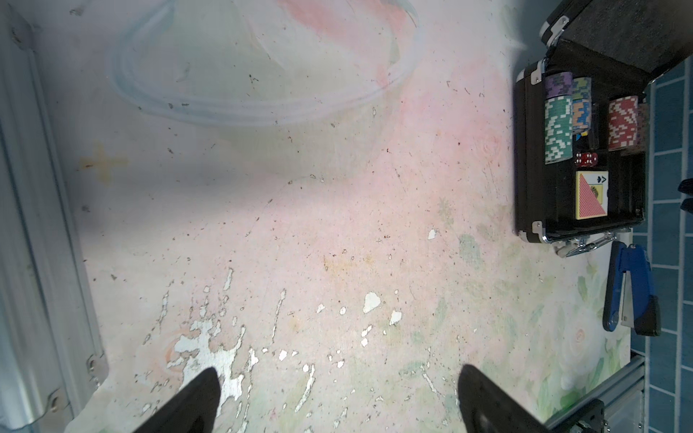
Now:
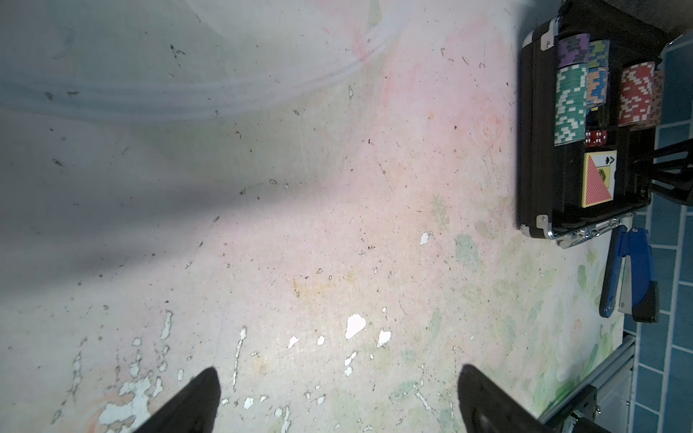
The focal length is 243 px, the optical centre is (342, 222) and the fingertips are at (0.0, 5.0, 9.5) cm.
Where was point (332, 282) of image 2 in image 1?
[353, 262]
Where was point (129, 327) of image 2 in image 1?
[203, 276]
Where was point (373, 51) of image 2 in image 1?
[393, 81]
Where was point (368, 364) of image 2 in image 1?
[381, 338]
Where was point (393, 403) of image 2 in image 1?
[402, 379]
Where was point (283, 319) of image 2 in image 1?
[313, 288]
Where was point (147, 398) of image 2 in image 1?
[209, 336]
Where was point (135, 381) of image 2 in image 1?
[202, 321]
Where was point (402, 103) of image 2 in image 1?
[415, 122]
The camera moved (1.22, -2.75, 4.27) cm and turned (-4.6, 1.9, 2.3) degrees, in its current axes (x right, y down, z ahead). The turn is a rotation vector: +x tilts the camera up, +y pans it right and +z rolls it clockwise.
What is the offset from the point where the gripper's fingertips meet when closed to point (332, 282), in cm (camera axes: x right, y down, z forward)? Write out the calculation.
In image 1: (353, 262)
Lens distortion: small
With the camera's turn undone = (353, 262) rotated by (4.6, -1.9, -2.3) degrees = (346, 242)
Shift in y = 242 - 282 = -40 px
Pixels from centre = 242 - 222 = 20 px
Depth = (focal length * move down - pixels from centre * move ahead) / shift = (243 * (-2.75) - 20 * 4.27) / (-40) = (-668.25 - 85.4) / (-40) = -753.65 / (-40) = 18.8 cm
Right of the camera ≈ -0.8 cm
Down from the camera ≈ 4.4 cm
Offset = (right, down, depth) - fingertips = (-0.8, 4.4, 18.8) - (0.0, 5.0, 9.5) = (-0.8, -0.6, 9.3) cm
Between the fingers? no
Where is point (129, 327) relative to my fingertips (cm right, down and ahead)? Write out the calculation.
In image 1: (203, 276)
Lens distortion: small
With the camera's turn undone = (203, 276) rotated by (4.6, -1.9, -2.3) degrees = (196, 262)
Shift in x = 196 - 129 = 67 px
Pixels from centre = 196 - 342 = -146 px
Depth = (focal length * move right - pixels from centre * move ahead) / shift = (243 * 1.22 - (-146) * 4.27) / 67 = (296.46 - (-623.42)) / 67 = 919.88 / 67 = 13.7 cm
Right of the camera ≈ -12.0 cm
Down from the camera ≈ 5.5 cm
Offset = (right, down, depth) - fingertips = (-12.0, 5.5, 13.7) - (0.0, 5.0, 9.5) = (-12.0, 0.5, 4.2) cm
Between the fingers? no
